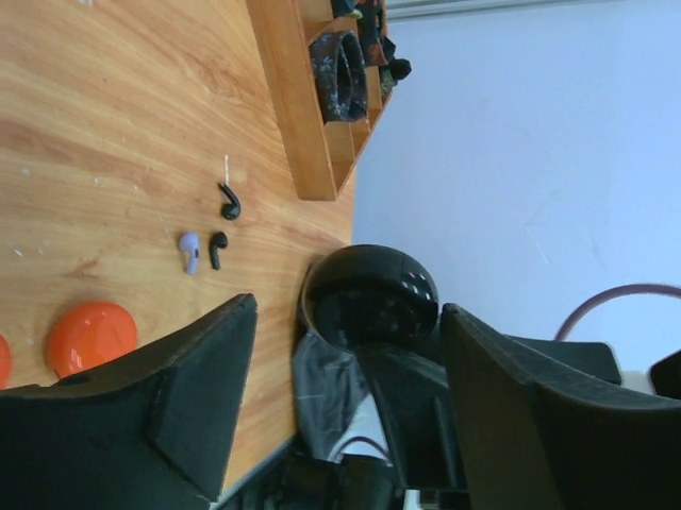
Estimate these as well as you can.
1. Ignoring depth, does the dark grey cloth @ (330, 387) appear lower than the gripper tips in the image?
Yes.
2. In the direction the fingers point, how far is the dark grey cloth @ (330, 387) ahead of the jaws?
The dark grey cloth @ (330, 387): 0.15m.
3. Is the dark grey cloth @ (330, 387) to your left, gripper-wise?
yes
